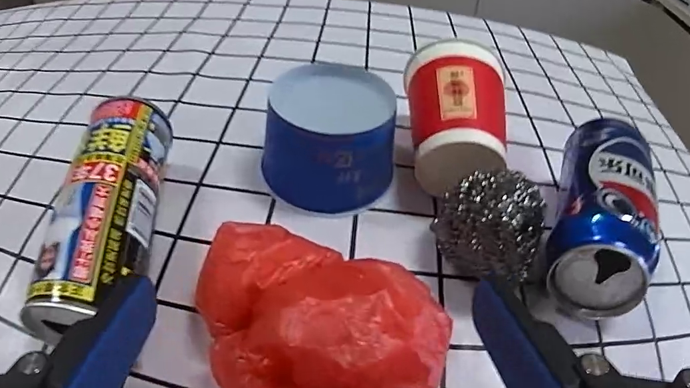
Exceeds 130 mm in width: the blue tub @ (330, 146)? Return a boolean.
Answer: false
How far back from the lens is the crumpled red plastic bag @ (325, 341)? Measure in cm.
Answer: Maybe 11.7 cm.
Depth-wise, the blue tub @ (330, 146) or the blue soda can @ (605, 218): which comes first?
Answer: The blue soda can is nearer.
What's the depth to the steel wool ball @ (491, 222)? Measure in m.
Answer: It's about 0.161 m away.
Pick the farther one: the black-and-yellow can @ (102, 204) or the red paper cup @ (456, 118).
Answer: The red paper cup is deeper.
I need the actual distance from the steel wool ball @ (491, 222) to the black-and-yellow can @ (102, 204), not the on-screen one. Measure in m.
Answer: I'd say 0.165 m.
